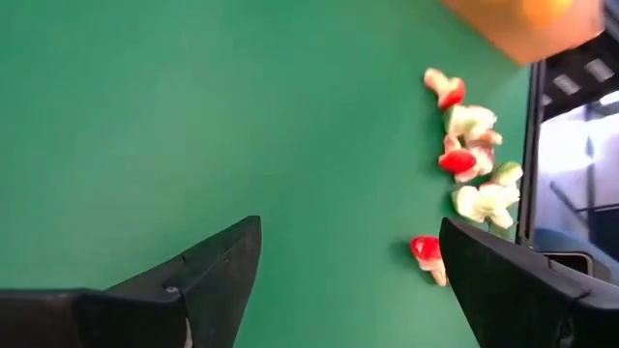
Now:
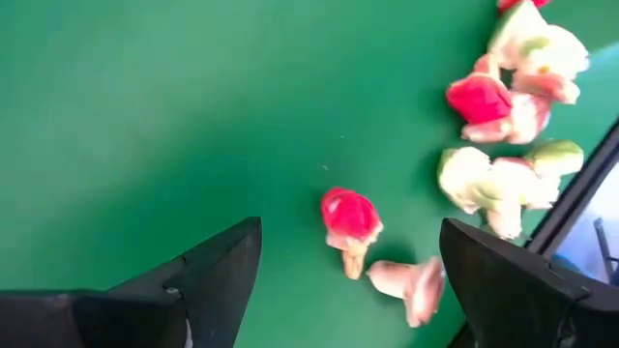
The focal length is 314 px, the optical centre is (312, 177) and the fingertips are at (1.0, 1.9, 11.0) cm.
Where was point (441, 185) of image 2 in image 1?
[460, 212]
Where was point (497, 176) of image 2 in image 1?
[485, 196]
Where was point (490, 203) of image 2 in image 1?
[490, 212]
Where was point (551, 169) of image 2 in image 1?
[509, 180]
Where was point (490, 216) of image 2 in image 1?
[493, 219]
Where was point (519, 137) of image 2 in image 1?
[485, 170]
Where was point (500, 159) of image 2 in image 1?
[481, 186]
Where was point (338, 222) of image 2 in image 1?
[430, 255]
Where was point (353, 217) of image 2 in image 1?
[435, 249]
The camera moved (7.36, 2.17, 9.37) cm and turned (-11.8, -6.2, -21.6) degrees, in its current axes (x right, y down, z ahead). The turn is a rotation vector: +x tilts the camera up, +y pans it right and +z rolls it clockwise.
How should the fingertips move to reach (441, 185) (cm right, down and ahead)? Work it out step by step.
In image 1: (460, 212)
Lens distortion: small
Corrected for the turn = (460, 212) rotated by (11.8, 6.2, 21.6) degrees = (487, 209)
Parallax in x = 487 − 441 = 46 px
Pixels from centre = 487 − 312 = 175 px
Depth = (focal length × move right − pixels from centre × move ahead) ÷ parallax = (314 × 7.36 − 175 × 9.37) ÷ 46 = (2311.04 − 1639.75) ÷ 46 = 671.29 ÷ 46 = 14.6 cm
Right of the camera = (x − centre x) × depth ÷ focal length = (441 − 312) × 14.6 ÷ 314 = 6.0 cm
Down from the camera = (y − centre y) × depth ÷ focal length = (185 − 177) × 14.6 ÷ 314 = 0.4 cm
Offset = (right, down, depth) − fingertips = (6.0, 0.4, 14.6) − (1.0, 1.9, 11.0) = (5.0, -1.5, 3.6) cm
Is that point where the fingertips would close? no
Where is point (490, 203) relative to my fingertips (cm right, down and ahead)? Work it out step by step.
In image 1: (490, 212)
Lens distortion: small
Corrected for the turn = (490, 212) rotated by (11.8, 6.2, 21.6) degrees = (517, 221)
Parallax in x = 517 − 490 = 27 px
Pixels from centre = 517 − 312 = 205 px
Depth = (focal length × move right − pixels from centre × move ahead) ÷ parallax = (314 × 7.36 − 205 × 9.37) ÷ 27 = (2311.04 − 1920.85) ÷ 27 = 390.19 ÷ 27 = 14.5 cm
Right of the camera = (x − centre x) × depth ÷ focal length = (490 − 312) × 14.5 ÷ 314 = 8.2 cm
Down from the camera = (y − centre y) × depth ÷ focal length = (203 − 177) × 14.5 ÷ 314 = 1.2 cm
Offset = (right, down, depth) − fingertips = (8.2, 1.2, 14.5) − (1.0, 1.9, 11.0) = (7.2, -0.7, 3.5) cm
Is that point where the fingertips would close? no
